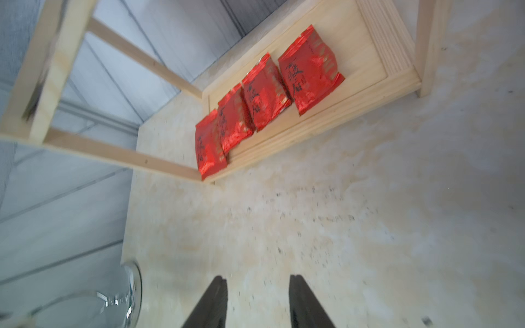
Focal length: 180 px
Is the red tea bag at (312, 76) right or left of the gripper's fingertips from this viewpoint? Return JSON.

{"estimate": "right"}

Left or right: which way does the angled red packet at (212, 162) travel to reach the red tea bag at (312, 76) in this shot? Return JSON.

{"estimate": "right"}

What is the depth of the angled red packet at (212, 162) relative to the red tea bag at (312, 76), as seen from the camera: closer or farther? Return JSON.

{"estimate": "farther"}

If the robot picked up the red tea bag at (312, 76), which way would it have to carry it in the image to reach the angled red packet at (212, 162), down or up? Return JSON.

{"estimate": "down"}

